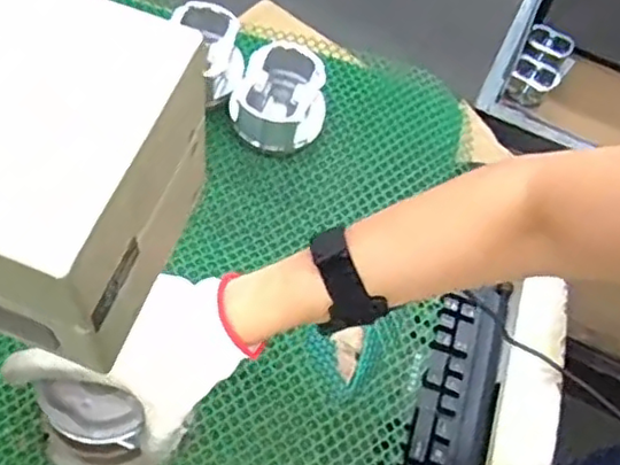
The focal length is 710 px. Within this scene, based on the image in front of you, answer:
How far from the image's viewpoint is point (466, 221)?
1.317 ft

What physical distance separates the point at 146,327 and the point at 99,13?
0.297 m

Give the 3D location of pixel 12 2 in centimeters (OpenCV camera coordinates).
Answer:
(-9.9, -7.6, 22.9)

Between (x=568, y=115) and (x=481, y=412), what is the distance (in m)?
1.129

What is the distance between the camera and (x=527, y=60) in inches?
63.48

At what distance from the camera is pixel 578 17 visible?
64.80 inches

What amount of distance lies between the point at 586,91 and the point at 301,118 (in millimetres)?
1180

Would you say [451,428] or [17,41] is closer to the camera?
[17,41]

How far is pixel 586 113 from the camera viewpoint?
1652mm

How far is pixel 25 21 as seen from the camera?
0.227m

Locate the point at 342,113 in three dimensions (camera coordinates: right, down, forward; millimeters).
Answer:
(34, -126, 754)

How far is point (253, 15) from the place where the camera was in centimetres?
188.9

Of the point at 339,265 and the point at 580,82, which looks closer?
the point at 339,265

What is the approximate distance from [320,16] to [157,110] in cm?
219.2

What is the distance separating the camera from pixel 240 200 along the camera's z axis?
0.689 m

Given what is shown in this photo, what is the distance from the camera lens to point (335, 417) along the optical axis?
23.18 inches

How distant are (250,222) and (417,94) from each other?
0.243m

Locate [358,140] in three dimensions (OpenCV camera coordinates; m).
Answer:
(0.050, -0.095, 0.741)

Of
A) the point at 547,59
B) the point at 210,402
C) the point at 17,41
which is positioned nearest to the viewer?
the point at 17,41

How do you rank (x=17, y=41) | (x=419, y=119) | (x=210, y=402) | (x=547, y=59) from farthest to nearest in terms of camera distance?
(x=547, y=59)
(x=419, y=119)
(x=210, y=402)
(x=17, y=41)

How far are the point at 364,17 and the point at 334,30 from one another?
0.336 ft

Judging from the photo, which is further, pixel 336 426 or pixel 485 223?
pixel 336 426

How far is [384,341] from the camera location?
63.1 centimetres
